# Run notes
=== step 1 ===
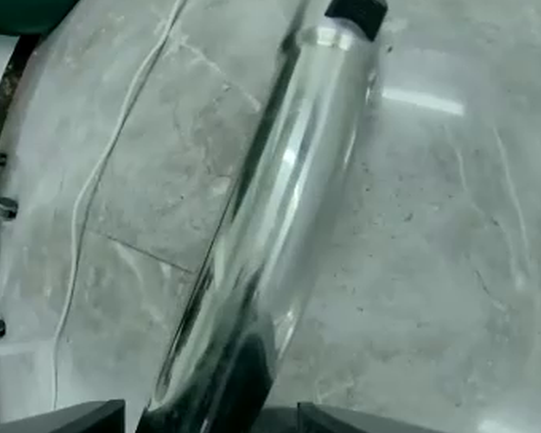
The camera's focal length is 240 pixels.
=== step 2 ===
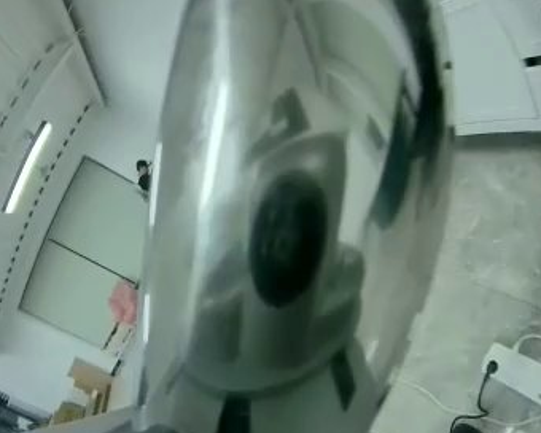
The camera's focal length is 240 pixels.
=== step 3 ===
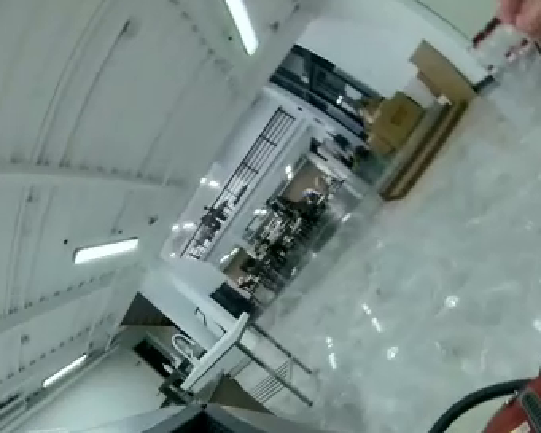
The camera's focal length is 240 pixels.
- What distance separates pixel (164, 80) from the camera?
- 95 inches.
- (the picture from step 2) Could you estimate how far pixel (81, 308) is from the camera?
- 140 inches.
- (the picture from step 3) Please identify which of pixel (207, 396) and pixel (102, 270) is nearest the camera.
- Pixel (207, 396).
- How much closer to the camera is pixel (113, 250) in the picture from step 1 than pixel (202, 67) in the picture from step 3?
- 101 inches.
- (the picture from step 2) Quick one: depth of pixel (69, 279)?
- 137 inches.
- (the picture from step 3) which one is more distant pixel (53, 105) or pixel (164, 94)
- Pixel (164, 94).
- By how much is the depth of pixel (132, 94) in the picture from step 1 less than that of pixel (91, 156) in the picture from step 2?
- 134 inches.
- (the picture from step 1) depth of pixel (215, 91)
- 10 inches.
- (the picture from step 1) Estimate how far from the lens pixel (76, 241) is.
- 11 inches.
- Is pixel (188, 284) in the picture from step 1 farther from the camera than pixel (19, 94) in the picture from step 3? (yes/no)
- No.
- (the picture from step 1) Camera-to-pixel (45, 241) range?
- 13 inches.
